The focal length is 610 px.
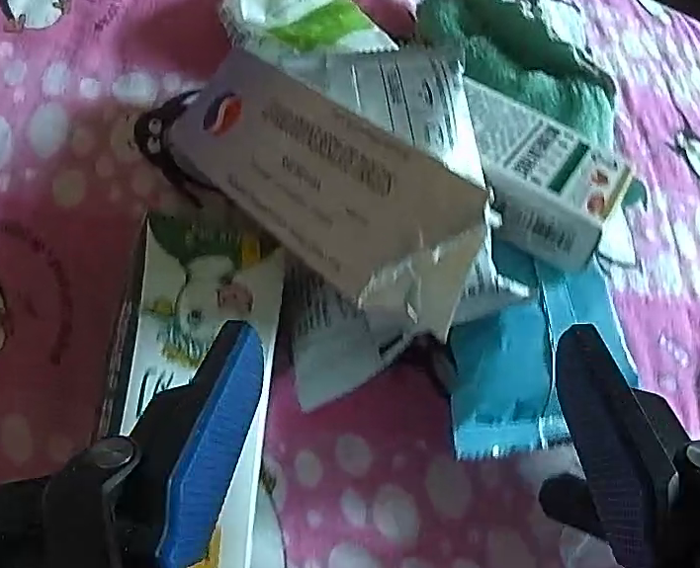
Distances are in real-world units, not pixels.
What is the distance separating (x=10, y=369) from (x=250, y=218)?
10.1 cm

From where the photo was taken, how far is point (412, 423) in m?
0.226

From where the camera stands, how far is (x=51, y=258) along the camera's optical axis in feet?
0.663

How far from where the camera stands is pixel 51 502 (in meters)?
0.071

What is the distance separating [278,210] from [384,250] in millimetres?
40

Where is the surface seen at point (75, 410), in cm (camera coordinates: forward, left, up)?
(19.0, 9.3, -4.5)

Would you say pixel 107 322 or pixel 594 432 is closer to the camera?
pixel 594 432

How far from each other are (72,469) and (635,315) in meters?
0.266

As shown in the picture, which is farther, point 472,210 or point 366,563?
point 366,563

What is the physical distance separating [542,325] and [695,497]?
141 mm

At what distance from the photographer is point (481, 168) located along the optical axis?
0.213 meters

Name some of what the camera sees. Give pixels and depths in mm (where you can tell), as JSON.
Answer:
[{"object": "white-green box", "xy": [546, 179], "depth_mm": 212}, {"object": "torn white carton", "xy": [338, 179], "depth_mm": 175}, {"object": "flat picture box", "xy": [200, 327]}, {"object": "light blue packet", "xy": [516, 376], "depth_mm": 199}, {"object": "crumpled white wrapper", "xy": [308, 11], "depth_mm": 243}]

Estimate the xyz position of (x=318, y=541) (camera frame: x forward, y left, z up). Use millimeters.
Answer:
(200, 12, -91)

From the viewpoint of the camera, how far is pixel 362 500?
210 mm

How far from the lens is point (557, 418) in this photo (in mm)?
205

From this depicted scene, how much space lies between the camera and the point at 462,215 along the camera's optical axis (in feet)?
0.503

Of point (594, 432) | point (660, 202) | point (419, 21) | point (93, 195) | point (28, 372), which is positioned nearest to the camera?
point (594, 432)

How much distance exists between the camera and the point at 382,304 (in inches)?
6.68
